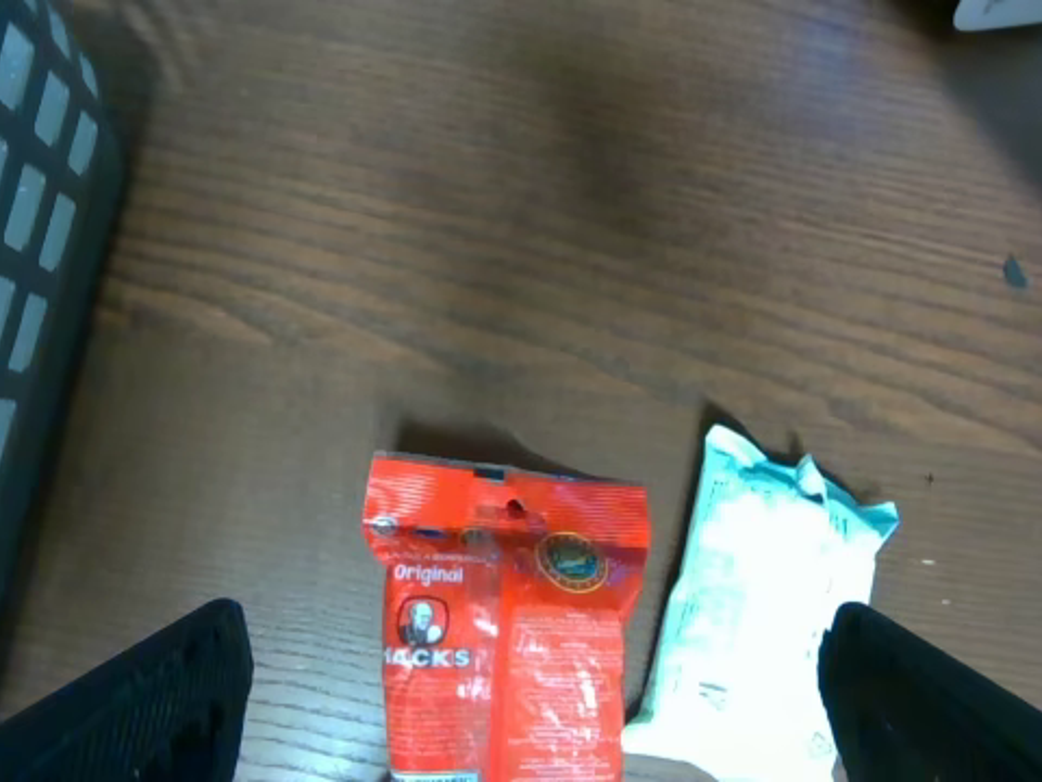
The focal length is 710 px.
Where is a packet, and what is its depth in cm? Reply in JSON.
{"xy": [509, 546], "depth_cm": 26.1}
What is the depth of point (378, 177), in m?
0.307
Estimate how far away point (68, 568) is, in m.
0.273
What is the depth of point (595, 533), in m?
0.280
